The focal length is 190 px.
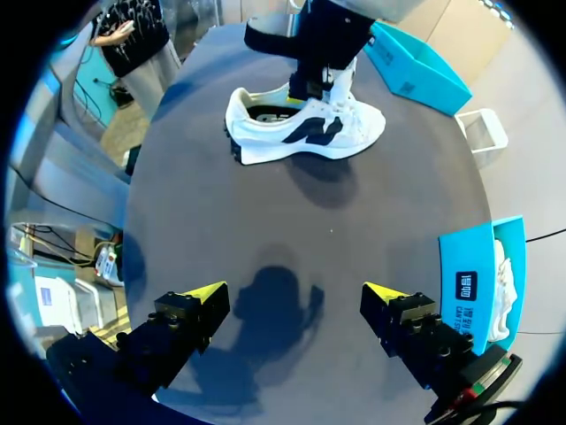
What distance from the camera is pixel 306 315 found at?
25.7cm

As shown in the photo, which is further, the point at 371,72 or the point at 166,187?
the point at 371,72

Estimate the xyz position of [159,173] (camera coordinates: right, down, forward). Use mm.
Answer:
(-265, -87, 285)

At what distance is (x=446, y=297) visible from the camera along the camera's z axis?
0.265 metres

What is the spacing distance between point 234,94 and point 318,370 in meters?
0.442

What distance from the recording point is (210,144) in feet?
1.005

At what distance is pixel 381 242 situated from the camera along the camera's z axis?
0.962ft

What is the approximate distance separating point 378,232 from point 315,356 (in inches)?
9.26

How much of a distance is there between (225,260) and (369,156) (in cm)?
31.8

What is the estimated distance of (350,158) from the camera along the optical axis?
324mm

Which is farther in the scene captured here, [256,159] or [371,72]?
[371,72]

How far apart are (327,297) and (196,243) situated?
0.733ft

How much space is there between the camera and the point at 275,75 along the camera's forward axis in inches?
14.38

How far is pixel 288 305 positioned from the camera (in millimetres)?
259

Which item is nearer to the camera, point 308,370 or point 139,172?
point 308,370

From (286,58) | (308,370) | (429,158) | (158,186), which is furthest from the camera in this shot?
(286,58)

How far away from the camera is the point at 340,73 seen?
175mm

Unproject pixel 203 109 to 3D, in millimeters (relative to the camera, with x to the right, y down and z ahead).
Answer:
(-204, -240, 326)

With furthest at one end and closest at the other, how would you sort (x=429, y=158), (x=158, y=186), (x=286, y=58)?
(x=286, y=58) > (x=429, y=158) > (x=158, y=186)

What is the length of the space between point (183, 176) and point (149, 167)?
0.335ft

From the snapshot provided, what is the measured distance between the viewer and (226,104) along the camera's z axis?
332 mm

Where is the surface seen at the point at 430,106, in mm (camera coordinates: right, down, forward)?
(440, -363, 407)

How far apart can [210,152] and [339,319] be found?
14.31 inches
